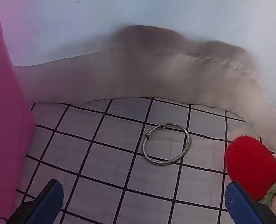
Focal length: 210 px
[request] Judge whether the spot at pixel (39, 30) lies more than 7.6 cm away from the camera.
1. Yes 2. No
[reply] 1
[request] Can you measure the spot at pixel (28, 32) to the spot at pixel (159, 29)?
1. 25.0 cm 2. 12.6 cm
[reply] 2
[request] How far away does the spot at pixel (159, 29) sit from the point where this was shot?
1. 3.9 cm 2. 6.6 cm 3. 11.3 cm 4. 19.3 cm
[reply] 4
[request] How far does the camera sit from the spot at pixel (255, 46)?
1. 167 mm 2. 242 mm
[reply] 1
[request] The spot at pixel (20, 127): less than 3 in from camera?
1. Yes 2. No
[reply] 2
